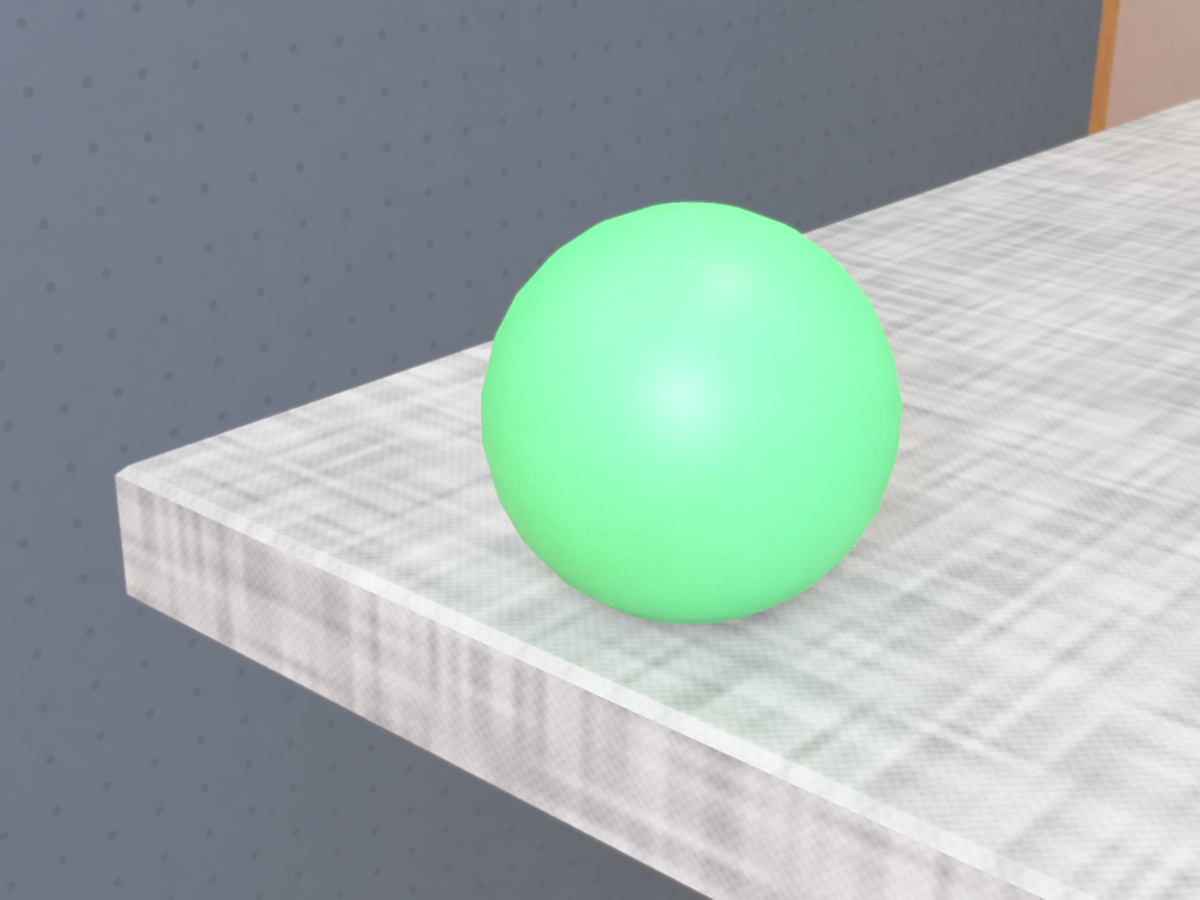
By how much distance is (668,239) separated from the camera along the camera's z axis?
26.5 cm

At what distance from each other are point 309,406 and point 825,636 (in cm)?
14.0

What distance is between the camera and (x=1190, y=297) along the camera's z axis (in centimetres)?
45.7

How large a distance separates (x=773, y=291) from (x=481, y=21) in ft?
1.794

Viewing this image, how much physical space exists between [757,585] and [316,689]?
97 mm

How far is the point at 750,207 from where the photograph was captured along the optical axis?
96.5cm

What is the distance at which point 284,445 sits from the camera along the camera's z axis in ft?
1.182

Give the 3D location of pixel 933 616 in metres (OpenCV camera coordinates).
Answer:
(0.055, 0.027, 0.295)

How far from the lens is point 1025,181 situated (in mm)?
568

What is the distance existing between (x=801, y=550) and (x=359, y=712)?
0.095 metres

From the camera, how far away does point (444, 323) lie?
80.8 cm

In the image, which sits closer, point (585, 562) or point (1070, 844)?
point (1070, 844)

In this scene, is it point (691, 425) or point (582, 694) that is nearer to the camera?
point (691, 425)

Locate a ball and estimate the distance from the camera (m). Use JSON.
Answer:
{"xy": [691, 413], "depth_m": 0.253}

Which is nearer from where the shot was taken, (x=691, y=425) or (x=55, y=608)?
(x=691, y=425)

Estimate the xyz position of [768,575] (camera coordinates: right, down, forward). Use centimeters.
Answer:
(2.5, 1.9, 26.7)

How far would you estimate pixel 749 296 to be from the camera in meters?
0.259

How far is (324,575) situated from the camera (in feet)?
1.028
